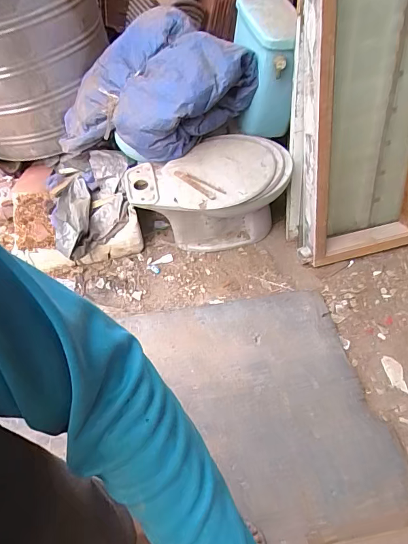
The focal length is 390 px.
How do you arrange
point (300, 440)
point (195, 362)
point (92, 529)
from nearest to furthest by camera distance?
point (92, 529) < point (300, 440) < point (195, 362)

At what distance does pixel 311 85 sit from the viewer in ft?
4.122

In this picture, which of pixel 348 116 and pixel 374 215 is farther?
pixel 374 215

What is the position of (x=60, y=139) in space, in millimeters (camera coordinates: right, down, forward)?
(-665, -615, 1790)

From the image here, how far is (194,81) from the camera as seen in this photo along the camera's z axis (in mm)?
1305

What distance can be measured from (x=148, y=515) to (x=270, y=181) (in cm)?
122.3

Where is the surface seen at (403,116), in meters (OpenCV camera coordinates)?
(0.753, -0.586, 1.461)

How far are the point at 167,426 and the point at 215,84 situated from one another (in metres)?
1.241

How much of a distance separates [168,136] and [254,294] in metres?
0.683

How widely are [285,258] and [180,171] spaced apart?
58.4cm

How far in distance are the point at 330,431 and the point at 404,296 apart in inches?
26.03

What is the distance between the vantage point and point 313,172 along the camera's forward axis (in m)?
1.400

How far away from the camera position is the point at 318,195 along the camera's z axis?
56.50 inches

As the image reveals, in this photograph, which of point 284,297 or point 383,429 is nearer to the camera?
point 383,429

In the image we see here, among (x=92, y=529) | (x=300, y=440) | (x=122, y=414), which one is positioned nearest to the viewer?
(x=122, y=414)

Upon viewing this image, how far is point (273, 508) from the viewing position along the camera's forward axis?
109.6 cm

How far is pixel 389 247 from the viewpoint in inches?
65.69

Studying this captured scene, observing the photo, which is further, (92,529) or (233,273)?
(233,273)

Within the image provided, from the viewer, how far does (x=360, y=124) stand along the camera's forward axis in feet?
4.711

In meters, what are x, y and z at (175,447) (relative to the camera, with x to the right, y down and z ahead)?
(-0.022, 0.131, 0.289)

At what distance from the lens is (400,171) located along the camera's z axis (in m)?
1.600

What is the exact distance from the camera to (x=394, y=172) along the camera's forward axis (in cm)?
159.5

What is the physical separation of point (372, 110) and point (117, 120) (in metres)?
0.951
